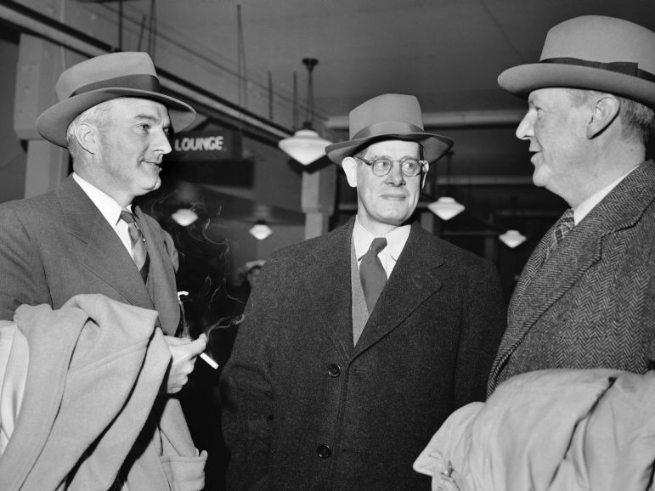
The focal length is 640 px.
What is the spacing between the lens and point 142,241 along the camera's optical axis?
2124 mm

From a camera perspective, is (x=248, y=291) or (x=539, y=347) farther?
(x=248, y=291)

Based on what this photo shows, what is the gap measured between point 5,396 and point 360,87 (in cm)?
910

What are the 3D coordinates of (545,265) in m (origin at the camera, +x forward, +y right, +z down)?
(1.83, 0.62, 0.06)

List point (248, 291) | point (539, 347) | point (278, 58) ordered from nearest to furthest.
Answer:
point (539, 347), point (248, 291), point (278, 58)

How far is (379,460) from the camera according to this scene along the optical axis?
7.26ft

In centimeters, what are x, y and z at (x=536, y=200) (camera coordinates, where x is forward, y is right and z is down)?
(2236, 730, -156)

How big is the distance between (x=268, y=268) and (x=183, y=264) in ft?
1.44

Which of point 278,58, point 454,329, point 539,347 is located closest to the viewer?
point 539,347

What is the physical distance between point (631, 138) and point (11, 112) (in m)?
7.72

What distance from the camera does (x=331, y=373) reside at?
2.31 meters

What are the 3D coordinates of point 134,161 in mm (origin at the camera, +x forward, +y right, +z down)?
(2051, -619, -268)

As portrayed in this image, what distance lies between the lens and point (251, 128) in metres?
9.73

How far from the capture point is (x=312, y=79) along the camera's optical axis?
9890 millimetres

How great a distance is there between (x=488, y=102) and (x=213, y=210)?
5905 millimetres

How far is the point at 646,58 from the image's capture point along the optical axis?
1790 millimetres

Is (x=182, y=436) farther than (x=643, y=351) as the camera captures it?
Yes

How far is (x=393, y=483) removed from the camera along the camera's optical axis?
7.25 feet

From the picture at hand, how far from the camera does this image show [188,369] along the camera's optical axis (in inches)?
67.9

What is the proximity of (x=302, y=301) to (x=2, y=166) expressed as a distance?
656 cm

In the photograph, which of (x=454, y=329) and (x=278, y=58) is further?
(x=278, y=58)

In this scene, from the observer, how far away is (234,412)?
2.43m

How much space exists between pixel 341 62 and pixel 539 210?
17907 millimetres
